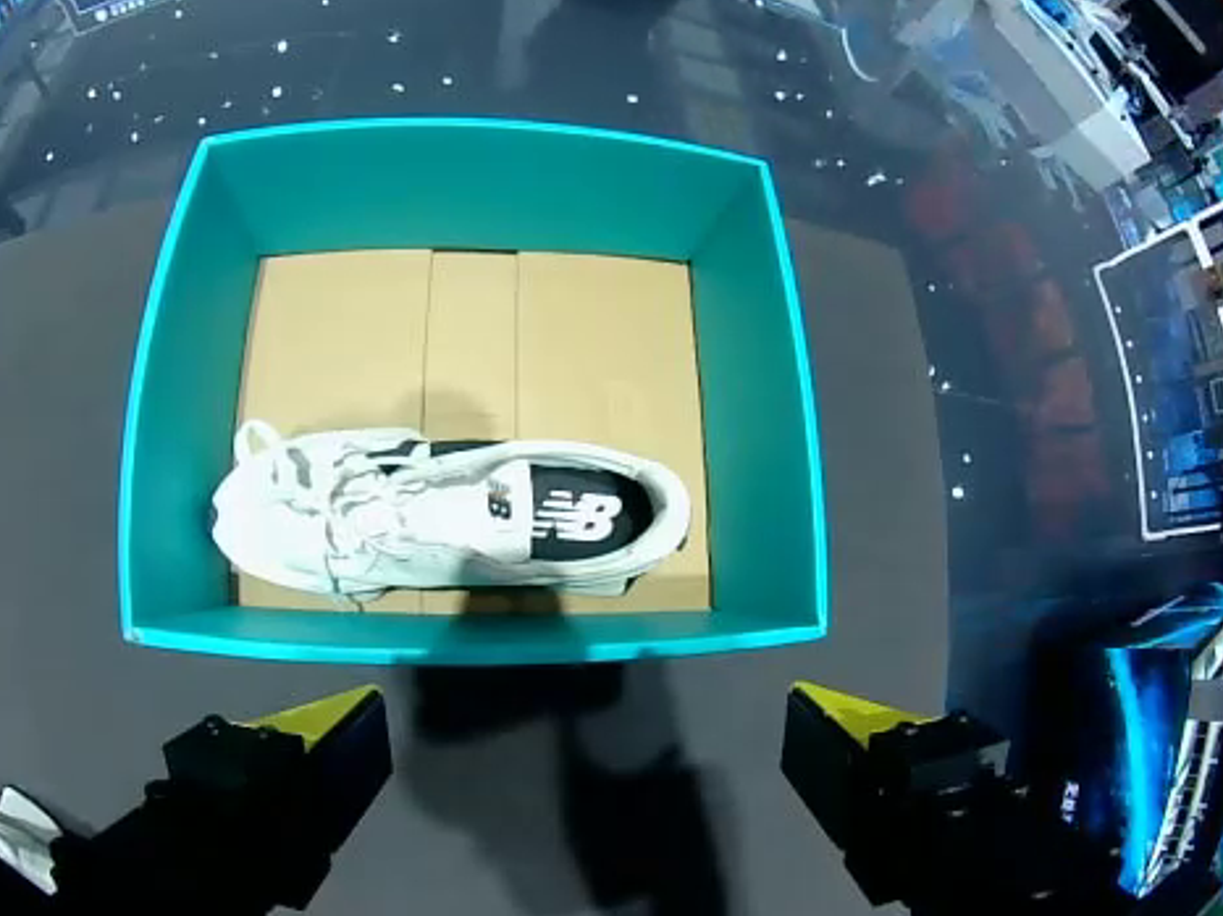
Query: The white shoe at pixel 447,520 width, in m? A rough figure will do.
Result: Around 0.08 m
